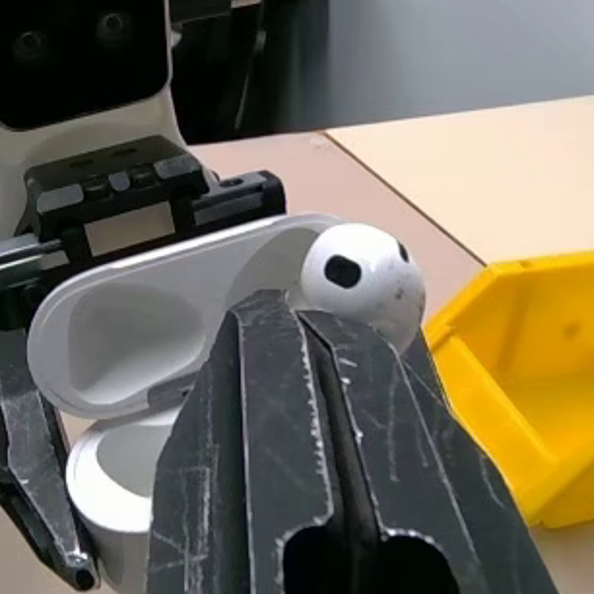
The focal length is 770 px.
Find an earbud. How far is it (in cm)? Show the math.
Location: (358, 274)
Edges: (309, 251), (424, 307)
Apparent size = √((424 − 309)² + (307 − 251)²) = 128 px
Real size ≈ 1.9 cm
Depth = focal length × real size / apparent size = 770 × 1.9 / 128 = 11.4 cm
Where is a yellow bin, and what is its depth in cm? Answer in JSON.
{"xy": [583, 453], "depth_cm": 30.0}
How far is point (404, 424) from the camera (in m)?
0.067
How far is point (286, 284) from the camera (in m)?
0.122
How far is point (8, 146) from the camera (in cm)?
16.4
